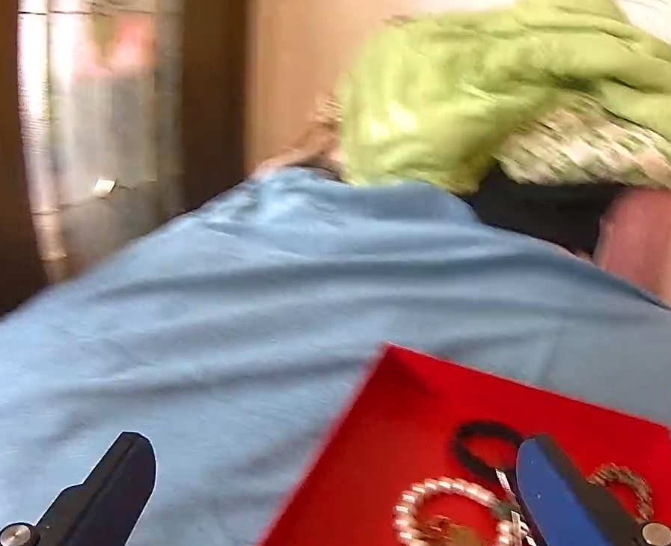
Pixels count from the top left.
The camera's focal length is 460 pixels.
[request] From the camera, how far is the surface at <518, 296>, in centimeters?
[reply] 50.1 centimeters or so.
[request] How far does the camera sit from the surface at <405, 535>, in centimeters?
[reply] I'd say 21.0 centimeters.
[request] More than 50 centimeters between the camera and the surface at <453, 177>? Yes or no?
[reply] yes
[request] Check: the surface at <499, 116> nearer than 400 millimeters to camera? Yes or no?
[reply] no
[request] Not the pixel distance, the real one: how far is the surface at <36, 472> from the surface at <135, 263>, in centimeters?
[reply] Best guess: 29.9 centimeters.
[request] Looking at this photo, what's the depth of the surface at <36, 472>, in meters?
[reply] Depth: 0.221 meters.
